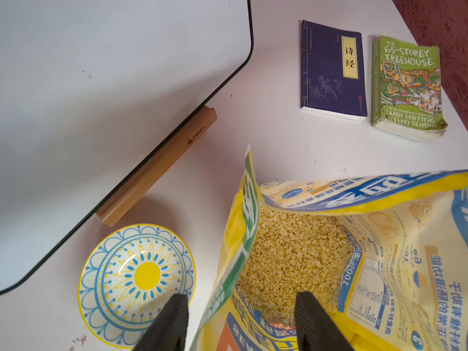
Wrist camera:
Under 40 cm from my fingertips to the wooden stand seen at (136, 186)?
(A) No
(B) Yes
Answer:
B
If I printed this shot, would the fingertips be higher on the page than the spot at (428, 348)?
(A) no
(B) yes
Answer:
B
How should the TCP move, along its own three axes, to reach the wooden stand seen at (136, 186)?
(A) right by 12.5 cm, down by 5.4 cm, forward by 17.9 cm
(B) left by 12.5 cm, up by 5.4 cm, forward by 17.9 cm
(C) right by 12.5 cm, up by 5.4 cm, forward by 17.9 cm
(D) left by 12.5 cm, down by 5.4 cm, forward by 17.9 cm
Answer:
D
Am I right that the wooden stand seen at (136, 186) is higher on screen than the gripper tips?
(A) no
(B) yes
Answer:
B
